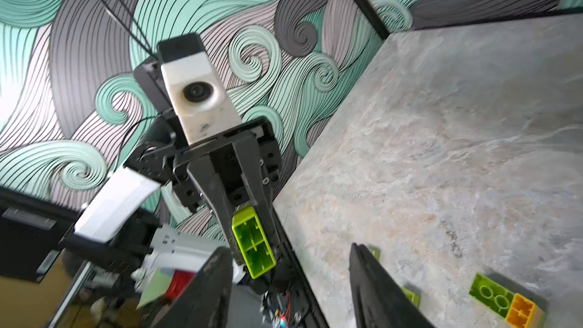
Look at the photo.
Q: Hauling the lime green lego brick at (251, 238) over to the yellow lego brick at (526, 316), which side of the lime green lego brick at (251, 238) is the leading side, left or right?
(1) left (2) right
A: 2
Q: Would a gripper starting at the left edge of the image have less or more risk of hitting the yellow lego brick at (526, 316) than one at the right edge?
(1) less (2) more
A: 1
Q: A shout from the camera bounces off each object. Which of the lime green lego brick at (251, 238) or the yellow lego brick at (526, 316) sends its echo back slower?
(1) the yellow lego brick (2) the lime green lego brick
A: 1
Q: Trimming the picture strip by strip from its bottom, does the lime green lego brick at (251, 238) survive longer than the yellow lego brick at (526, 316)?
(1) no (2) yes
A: 2
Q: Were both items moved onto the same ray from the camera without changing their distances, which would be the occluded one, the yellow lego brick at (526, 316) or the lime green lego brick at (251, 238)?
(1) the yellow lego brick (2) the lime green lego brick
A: 1
